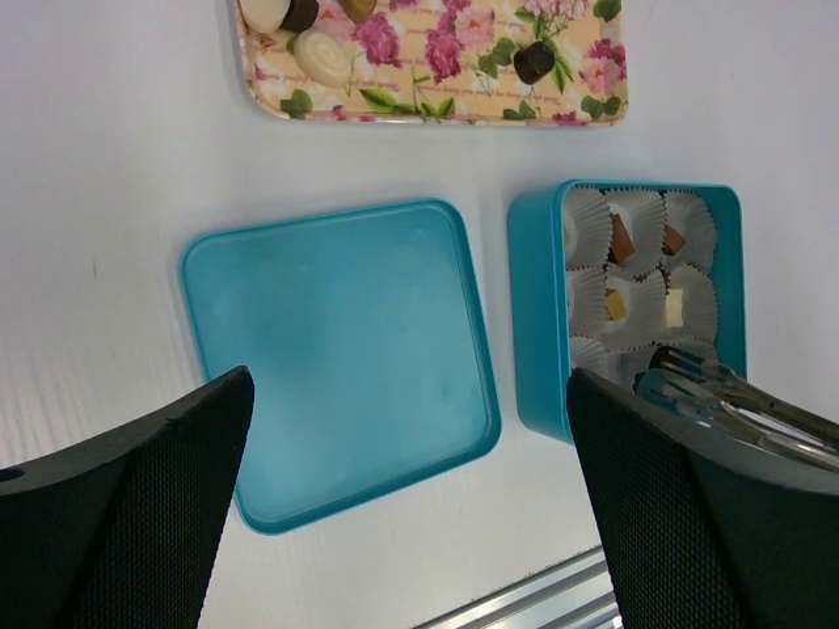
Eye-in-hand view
Question: how much further forward from the jaw tips to the dark chocolate seen at [534, 62]
Round it.
Answer: ~0.30 m.

Question: Is the tray seen at [433, 58] left or right of the robot hand?
Answer: Right.

Question: Is the dark chocolate seen at [534, 62] on the left or right of the gripper as seen in the photo?
Answer: Right.

